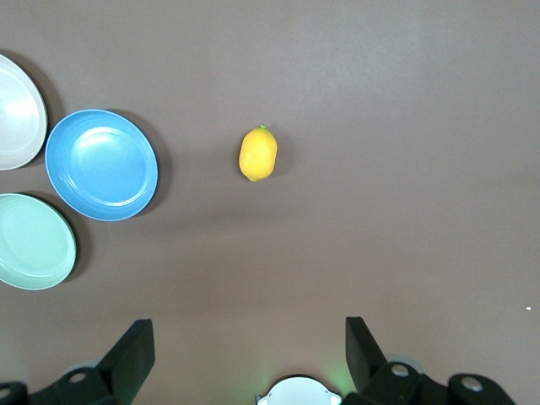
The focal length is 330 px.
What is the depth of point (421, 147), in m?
0.564
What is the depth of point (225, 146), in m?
0.576
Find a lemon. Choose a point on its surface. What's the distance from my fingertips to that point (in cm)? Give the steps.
Where the fingertips would meet: pixel (250, 322), depth ≈ 16.4 cm
Lemon: pixel (258, 153), depth ≈ 51.7 cm
Ahead = object depth - fingertip depth = 51.7 - 16.4 = 35.3 cm
Right of the fingertips ≈ -1.0 cm
Down from the fingertips ≈ -13.9 cm
Distance = sqrt(ahead^2 + right^2 + down^2) = sqrt(35.3^2 + (-1.0)^2 + (-13.9)^2) = 38.0 cm
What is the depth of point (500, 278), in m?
0.632
